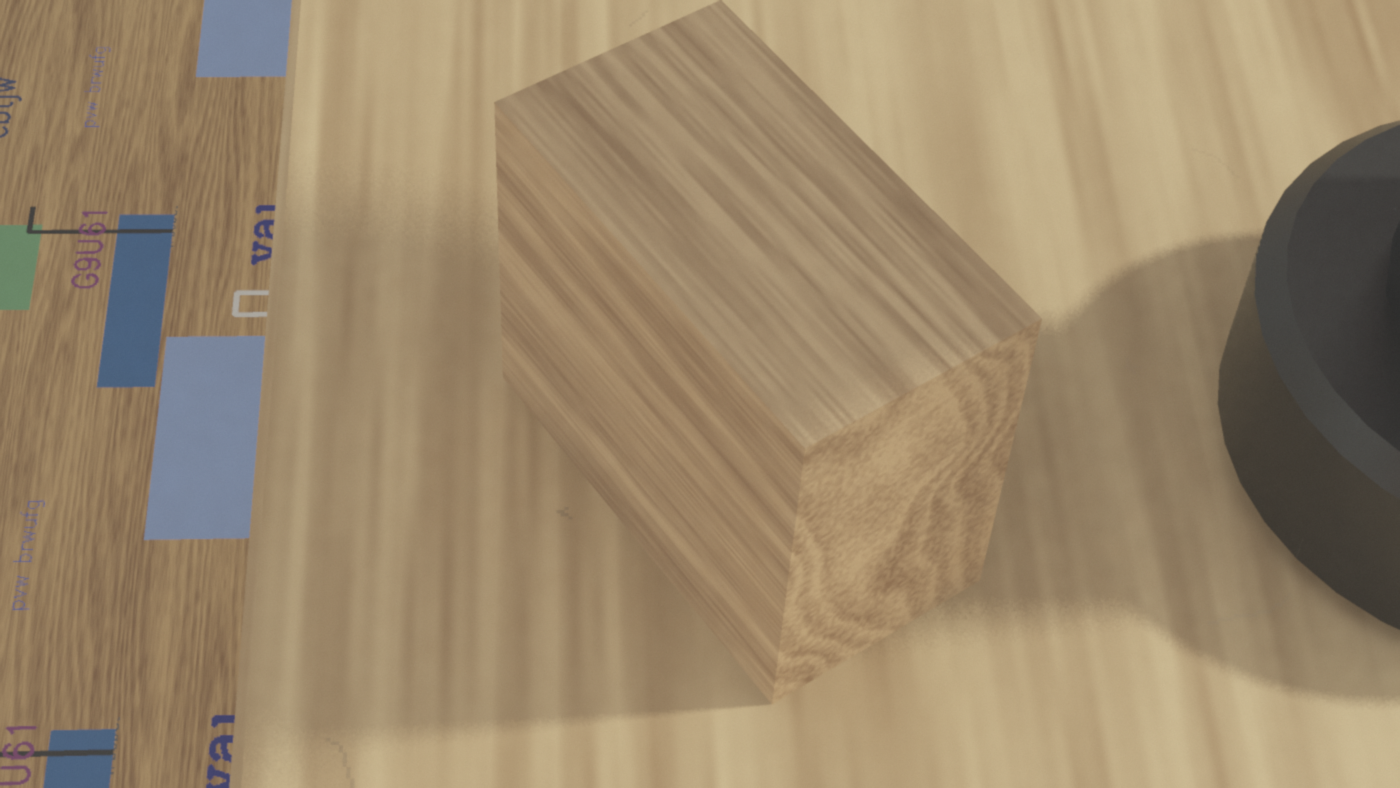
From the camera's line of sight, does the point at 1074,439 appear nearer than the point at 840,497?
No

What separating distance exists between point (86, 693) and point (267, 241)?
0.271 m

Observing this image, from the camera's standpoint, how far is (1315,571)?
0.374 metres

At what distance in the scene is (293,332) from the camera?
0.400 m

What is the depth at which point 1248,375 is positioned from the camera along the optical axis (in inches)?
14.79

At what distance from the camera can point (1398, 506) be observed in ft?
1.152

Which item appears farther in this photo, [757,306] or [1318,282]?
[1318,282]

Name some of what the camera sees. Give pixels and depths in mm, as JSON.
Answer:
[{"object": "block", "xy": [755, 342], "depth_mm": 321}]

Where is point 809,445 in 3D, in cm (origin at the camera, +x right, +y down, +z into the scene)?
(1.4, 0.7, 31.1)

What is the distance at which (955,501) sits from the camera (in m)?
0.350

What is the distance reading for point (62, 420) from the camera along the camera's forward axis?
1.147 meters

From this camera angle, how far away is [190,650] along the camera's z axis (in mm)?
1072

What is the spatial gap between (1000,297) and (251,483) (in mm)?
841

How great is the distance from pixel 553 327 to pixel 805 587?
0.194 feet

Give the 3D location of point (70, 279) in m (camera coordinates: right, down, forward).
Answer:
(-0.312, -0.057, 1.202)

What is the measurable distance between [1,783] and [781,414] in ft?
2.600

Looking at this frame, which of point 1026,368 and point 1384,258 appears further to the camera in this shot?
point 1384,258

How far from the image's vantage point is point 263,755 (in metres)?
0.351
